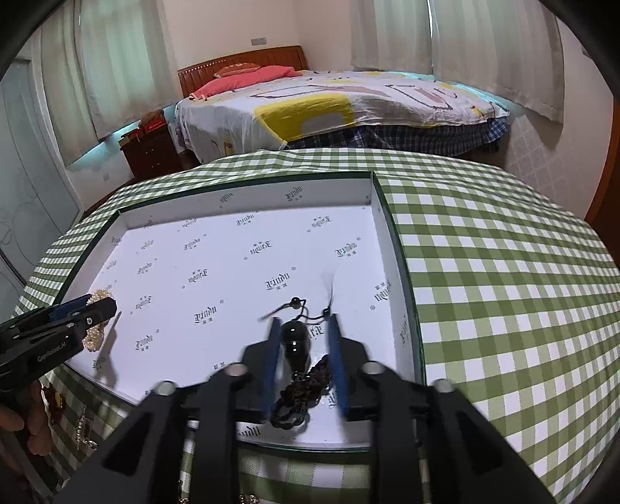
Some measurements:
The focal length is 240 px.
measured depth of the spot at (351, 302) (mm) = 152
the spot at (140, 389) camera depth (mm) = 121
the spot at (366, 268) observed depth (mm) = 170
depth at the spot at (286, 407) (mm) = 106
